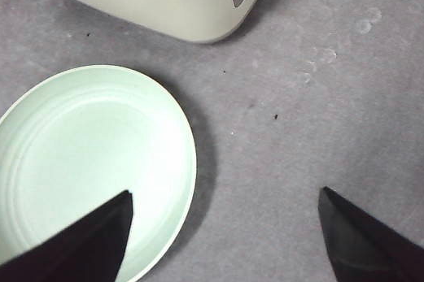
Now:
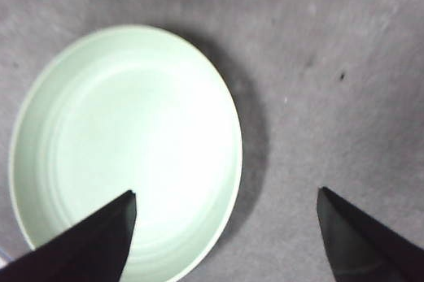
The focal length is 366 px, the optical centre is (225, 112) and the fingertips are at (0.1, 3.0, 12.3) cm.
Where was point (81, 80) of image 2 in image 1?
[53, 109]
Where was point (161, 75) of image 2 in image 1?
[128, 107]
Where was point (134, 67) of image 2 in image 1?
[104, 100]
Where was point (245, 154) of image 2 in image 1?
[197, 176]
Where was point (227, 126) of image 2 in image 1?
[184, 151]
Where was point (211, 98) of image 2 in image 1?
[172, 128]
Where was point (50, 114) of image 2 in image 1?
[17, 138]
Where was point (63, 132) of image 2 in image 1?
[29, 155]
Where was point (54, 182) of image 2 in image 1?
[14, 201]
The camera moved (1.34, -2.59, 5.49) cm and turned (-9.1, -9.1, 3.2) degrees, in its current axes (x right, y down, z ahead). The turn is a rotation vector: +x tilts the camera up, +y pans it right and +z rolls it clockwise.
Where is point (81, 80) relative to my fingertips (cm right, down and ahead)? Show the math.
Same point in image 1: (53, 109)
Lens distortion: small
Corrected for the turn = (53, 109) rotated by (9.1, 9.1, -3.2) degrees = (117, 60)
Shift in x = 117 - 81 = 36 px
Pixels from centre = 117 - 225 = -108 px
Depth = (focal length · move right - pixels from centre · move ahead) / shift = (366 · 1.34 - (-108) · 5.49) / 36 = (490.44 - (-592.92)) / 36 = 1083.36 / 36 = 30.1 cm
Right of the camera = (x - centre x) · depth / focal length = (81 - 225) · 30.1 / 366 = -11.8 cm
Down from the camera = (y - centre y) · depth / focal length = (80 - 112) · 30.1 / 366 = -2.6 cm
Offset = (right, down, depth) - fingertips = (-11.8, -2.6, 30.1) - (0.1, 3.0, 12.3) = (-11.9, -5.6, 17.8) cm
If I closed now, would that point be between the fingertips? no
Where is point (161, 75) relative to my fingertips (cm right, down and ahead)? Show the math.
Same point in image 1: (128, 107)
Lens distortion: small
Corrected for the turn = (128, 107) rotated by (9.1, 9.1, -3.2) degrees = (186, 53)
Shift in x = 186 - 161 = 25 px
Pixels from centre = 186 - 225 = -39 px
Depth = (focal length · move right - pixels from centre · move ahead) / shift = (366 · 1.34 - (-39) · 5.49) / 25 = (490.44 - (-214.11)) / 25 = 704.55 / 25 = 28.2 cm
Right of the camera = (x - centre x) · depth / focal length = (161 - 225) · 28.2 / 366 = -4.9 cm
Down from the camera = (y - centre y) · depth / focal length = (75 - 112) · 28.2 / 366 = -2.9 cm
Offset = (right, down, depth) - fingertips = (-4.9, -2.9, 28.2) - (0.1, 3.0, 12.3) = (-5.0, -5.9, 15.9) cm
If I closed now, would that point be between the fingertips? no
